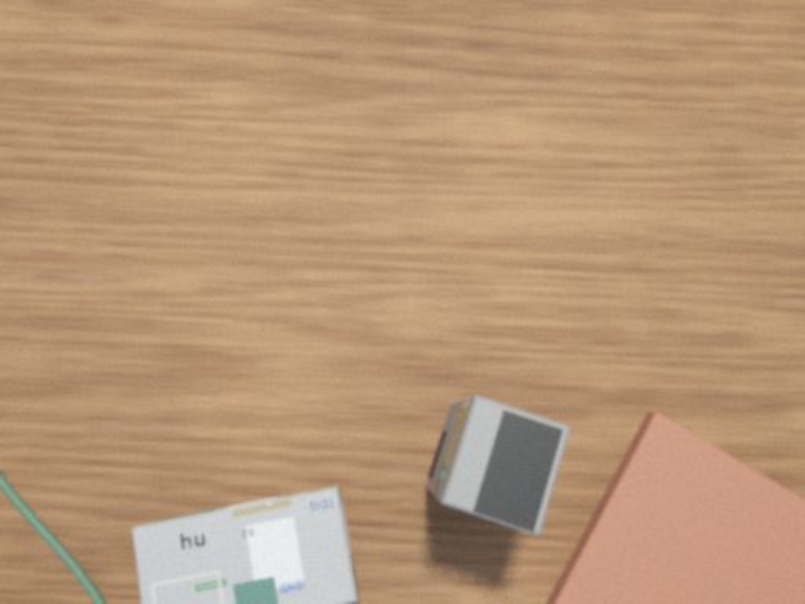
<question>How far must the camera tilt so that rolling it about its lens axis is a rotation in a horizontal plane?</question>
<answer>10 degrees</answer>
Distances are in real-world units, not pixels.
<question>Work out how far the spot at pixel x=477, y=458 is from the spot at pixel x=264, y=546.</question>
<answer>93 millimetres</answer>
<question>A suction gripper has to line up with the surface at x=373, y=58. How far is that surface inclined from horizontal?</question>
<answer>0 degrees</answer>
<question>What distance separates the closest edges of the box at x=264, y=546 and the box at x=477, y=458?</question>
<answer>31 millimetres</answer>
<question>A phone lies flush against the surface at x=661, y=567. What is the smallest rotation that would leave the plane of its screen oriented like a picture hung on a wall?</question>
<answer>90 degrees</answer>
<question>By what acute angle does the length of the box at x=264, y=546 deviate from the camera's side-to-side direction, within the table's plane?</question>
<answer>11 degrees</answer>
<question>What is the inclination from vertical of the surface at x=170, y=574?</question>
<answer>90 degrees</answer>
